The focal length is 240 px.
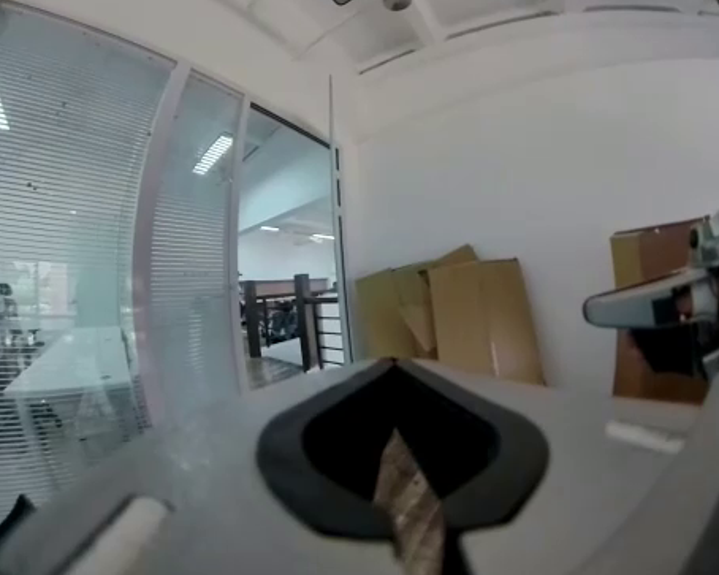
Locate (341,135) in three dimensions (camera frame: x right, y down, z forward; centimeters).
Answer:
(-18.0, -129.6, 178.7)

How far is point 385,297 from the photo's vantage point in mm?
1604

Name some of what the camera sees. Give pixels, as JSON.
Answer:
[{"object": "glass door", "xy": [336, 236]}]

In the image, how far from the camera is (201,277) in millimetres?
1012

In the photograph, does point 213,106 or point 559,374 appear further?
point 559,374

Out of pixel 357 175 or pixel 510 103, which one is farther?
pixel 357 175

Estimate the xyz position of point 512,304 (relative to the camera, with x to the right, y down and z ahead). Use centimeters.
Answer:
(83.4, 12.3, 117.9)

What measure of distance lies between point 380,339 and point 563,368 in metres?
1.14

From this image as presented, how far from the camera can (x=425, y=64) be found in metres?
1.53

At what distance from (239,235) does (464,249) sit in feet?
4.30

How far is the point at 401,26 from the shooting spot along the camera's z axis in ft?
4.71

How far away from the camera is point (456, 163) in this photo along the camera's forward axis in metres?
1.45

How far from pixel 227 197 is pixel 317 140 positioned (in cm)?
92.8

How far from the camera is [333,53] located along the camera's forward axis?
165.8 centimetres

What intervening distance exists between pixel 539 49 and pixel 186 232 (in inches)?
105.13

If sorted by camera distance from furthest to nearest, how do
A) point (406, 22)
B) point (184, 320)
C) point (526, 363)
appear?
point (406, 22)
point (526, 363)
point (184, 320)

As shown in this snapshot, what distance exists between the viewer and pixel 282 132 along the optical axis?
136.0 cm

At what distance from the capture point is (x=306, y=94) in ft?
4.74
